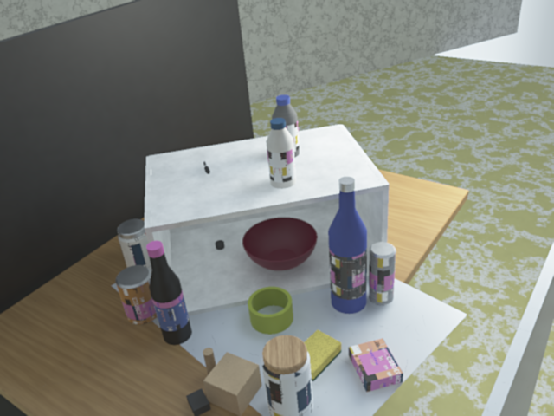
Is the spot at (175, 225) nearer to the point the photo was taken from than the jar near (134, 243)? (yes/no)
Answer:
yes
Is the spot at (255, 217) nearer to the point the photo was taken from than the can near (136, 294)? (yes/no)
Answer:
no
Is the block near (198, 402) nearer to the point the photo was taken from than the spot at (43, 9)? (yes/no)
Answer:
yes
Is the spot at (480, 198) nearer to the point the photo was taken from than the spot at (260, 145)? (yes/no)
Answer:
no
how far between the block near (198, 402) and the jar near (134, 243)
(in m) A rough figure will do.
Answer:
0.4
